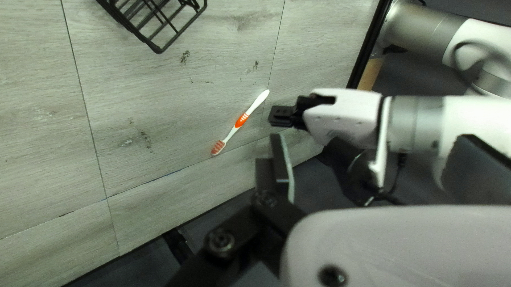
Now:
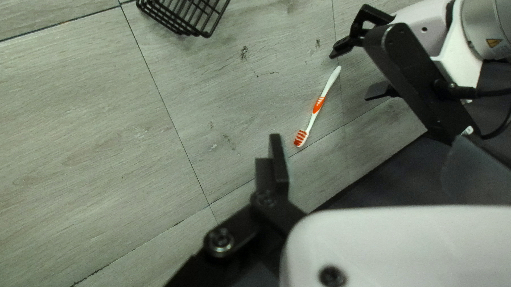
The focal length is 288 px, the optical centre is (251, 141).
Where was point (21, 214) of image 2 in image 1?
out of view
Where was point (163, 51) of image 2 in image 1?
[95, 34]
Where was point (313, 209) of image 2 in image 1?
[209, 208]
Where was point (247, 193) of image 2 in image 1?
[150, 190]
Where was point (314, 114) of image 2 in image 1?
[237, 127]
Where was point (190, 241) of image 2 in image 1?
[75, 232]
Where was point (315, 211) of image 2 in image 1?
[211, 210]
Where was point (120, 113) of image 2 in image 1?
[22, 90]
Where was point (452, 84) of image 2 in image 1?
moved
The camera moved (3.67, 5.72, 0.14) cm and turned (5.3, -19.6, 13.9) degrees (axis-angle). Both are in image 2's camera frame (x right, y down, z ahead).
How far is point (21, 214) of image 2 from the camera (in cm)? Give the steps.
Match in image 1: out of view, so can't triangulate
Estimated depth ≈ 33.6 cm
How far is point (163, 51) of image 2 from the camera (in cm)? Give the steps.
Match in image 1: (95, 34)
Lens distortion: small
With the camera's turn undone = (95, 34) rotated by (-5.3, 19.6, -13.9) degrees = (193, 98)
Shift in y = 98 - 51 = 47 px
Pixels from centre = 98 - 141 = -43 px
Depth = (focal length · move down - pixels from centre · move ahead) / shift = (288 · 5.72 - (-43) · 0.14) / 47 = (1647.36 - (-6.02)) / 47 = 1653.38 / 47 = 35.2 cm
